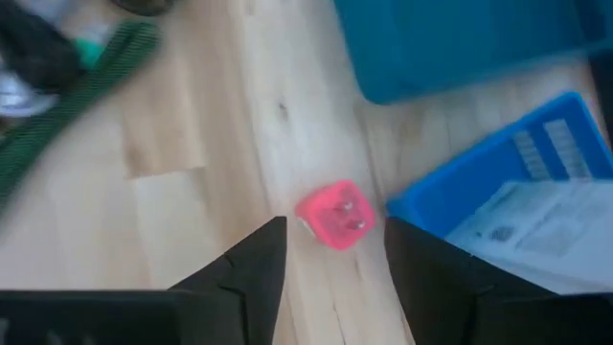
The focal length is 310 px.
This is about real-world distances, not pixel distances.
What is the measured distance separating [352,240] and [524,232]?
0.351 ft

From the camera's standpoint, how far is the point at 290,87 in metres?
0.219

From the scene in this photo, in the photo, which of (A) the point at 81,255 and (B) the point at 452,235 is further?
(B) the point at 452,235

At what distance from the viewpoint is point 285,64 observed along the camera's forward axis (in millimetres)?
220

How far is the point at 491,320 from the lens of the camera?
0.055 m

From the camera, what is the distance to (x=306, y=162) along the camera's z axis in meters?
0.218

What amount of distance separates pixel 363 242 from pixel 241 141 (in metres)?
0.110

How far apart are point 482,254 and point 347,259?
86 millimetres

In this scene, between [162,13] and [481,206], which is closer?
[162,13]

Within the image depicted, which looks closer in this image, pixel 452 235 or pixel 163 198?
pixel 163 198

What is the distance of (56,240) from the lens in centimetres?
17.7

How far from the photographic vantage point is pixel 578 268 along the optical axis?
5.87 inches

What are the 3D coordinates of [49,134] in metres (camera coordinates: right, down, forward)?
(-0.144, -0.023, 0.172)

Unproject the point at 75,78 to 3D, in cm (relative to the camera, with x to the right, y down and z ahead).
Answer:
(-12.4, -5.2, 16.5)

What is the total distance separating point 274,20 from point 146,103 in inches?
4.13

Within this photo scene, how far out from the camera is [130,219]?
18.7 centimetres

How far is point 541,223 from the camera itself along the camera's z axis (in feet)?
0.614
